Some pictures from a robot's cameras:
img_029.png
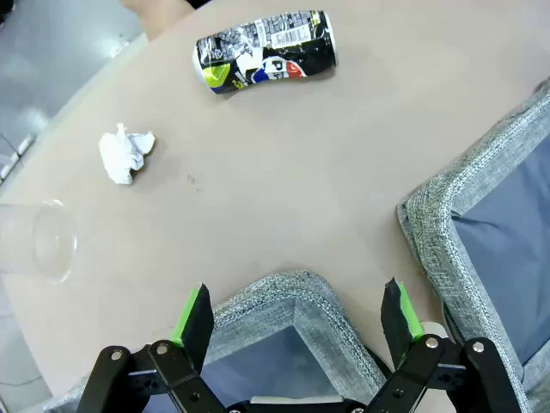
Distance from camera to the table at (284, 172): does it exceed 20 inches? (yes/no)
no
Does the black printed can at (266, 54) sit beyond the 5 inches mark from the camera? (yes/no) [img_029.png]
yes
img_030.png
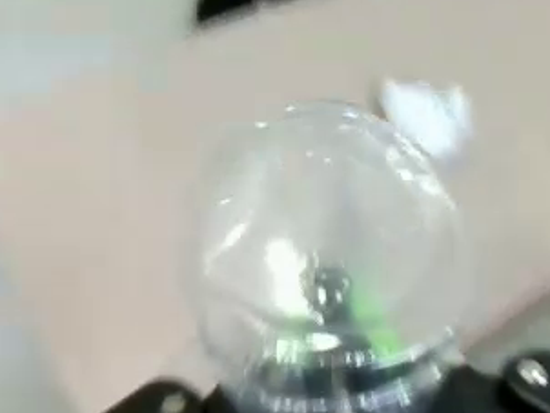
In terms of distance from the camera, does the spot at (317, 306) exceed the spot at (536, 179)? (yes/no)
no
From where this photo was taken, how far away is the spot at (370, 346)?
around 4.1 inches
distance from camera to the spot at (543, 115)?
around 19.2 inches
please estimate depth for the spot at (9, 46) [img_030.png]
around 46.1 inches
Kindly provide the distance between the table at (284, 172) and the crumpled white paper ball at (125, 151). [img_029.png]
around 5.5 inches
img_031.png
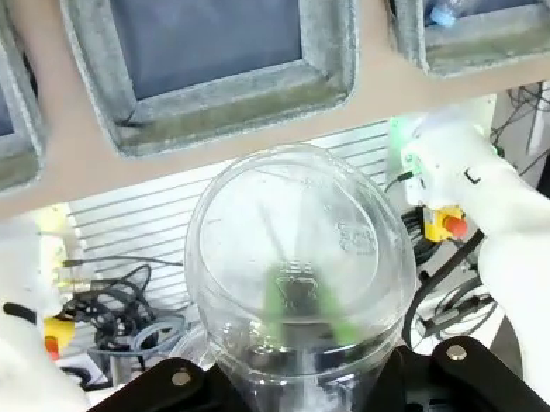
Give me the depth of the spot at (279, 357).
around 3.8 inches
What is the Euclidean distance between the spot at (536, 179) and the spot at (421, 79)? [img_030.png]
around 4.8 inches
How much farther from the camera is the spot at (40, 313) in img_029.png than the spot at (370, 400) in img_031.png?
7.0 inches
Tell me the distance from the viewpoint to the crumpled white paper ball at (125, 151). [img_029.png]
around 9.7 inches
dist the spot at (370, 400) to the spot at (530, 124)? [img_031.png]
around 95.3 inches
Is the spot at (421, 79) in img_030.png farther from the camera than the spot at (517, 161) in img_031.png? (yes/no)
no
